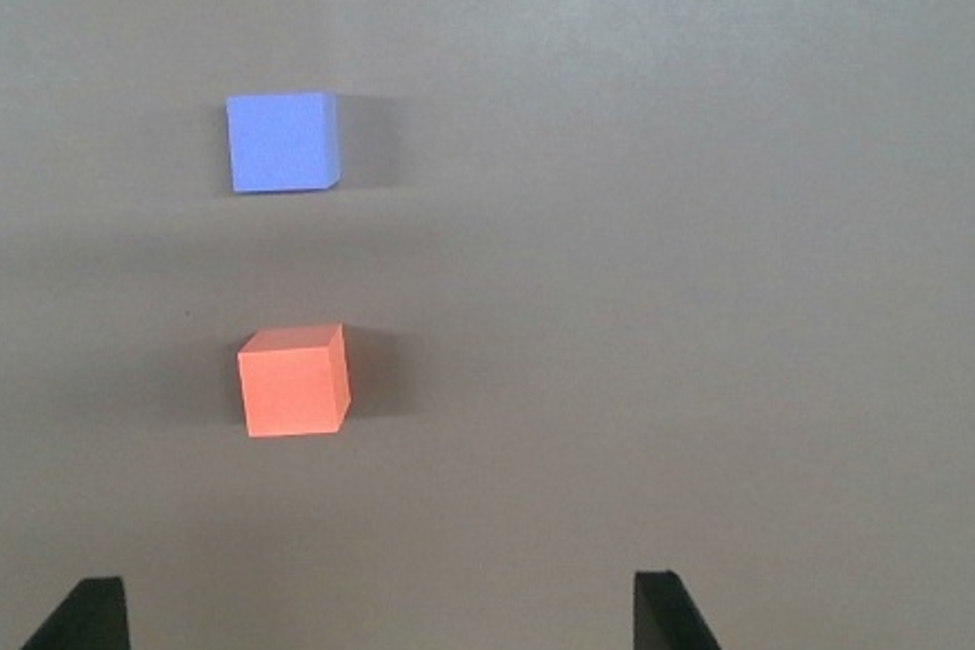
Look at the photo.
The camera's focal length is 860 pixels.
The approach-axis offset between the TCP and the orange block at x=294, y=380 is 404 mm.
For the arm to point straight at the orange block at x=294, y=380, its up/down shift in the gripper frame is 56 mm down.
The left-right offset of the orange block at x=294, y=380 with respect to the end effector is 81 mm to the left.
